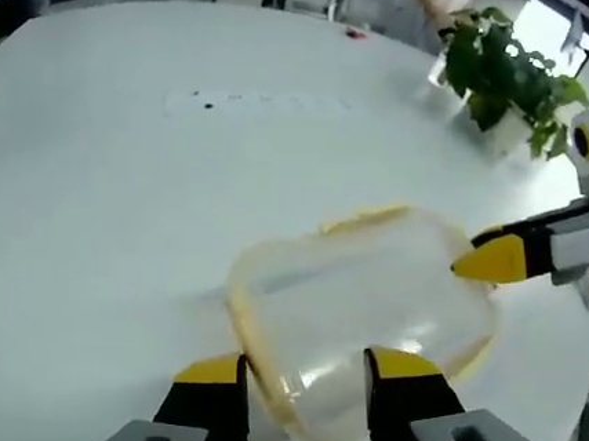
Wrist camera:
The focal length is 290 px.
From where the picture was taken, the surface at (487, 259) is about 6 in away.
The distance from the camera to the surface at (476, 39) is 16 in.
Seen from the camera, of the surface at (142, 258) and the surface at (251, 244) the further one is the surface at (251, 244).
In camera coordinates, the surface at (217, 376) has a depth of 3 in.
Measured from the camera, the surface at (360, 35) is 31 in away.
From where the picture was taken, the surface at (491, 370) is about 8 in away.
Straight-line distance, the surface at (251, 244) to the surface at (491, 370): 10 in.
